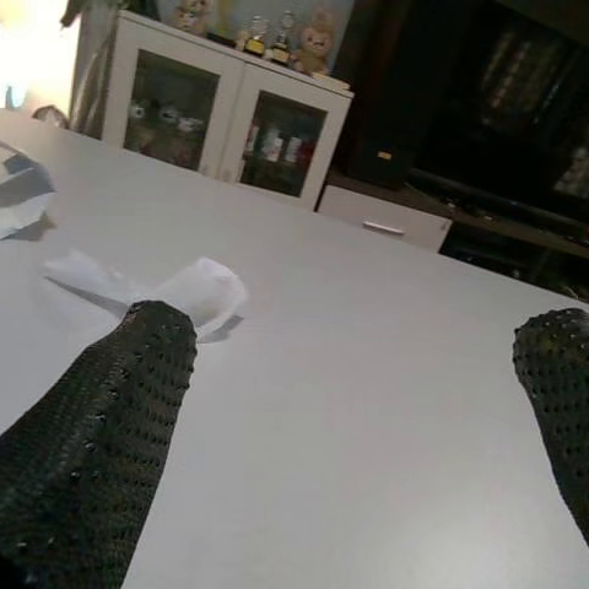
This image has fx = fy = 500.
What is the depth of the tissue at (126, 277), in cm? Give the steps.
Physical size ≈ 15.6 cm
Edges: (54, 258), (239, 307)
Size in the image = √((239 − 54)² + (307 − 258)²) = 191 px
Distance from the camera = focal length × physical size ÷ size in the image = 500 × 15.6 ÷ 191 = 40.8 cm
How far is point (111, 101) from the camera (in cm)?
126.3
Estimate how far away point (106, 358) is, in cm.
7.0
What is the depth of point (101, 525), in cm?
6.8
